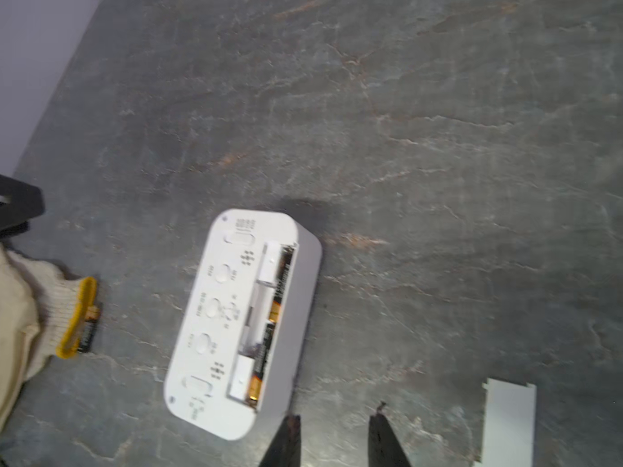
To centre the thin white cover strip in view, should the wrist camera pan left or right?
Right

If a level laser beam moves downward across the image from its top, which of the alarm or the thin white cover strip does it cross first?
The alarm

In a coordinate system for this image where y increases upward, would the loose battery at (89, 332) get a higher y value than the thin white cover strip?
Yes

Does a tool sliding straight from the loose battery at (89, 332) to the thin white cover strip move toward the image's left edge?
No

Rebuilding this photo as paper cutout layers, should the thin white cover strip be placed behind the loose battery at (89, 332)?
No

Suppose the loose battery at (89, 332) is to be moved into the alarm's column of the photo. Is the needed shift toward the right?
Yes

